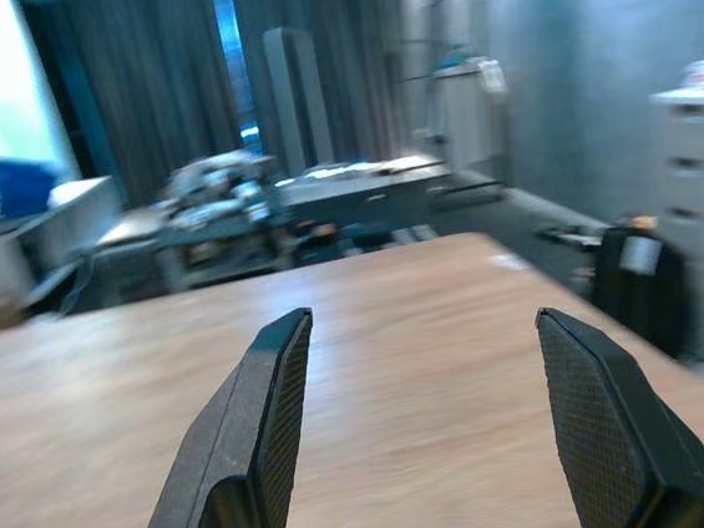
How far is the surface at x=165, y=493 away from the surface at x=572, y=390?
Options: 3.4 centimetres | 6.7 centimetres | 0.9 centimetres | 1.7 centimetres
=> 6.7 centimetres
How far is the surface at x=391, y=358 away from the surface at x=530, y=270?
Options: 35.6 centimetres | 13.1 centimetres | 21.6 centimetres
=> 21.6 centimetres
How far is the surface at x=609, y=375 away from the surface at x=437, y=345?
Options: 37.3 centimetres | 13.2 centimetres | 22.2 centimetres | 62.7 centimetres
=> 37.3 centimetres
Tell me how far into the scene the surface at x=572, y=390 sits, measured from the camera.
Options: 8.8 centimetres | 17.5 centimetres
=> 8.8 centimetres
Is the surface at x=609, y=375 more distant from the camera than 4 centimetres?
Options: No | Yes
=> Yes
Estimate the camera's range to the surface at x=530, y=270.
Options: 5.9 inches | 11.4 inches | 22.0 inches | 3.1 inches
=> 22.0 inches
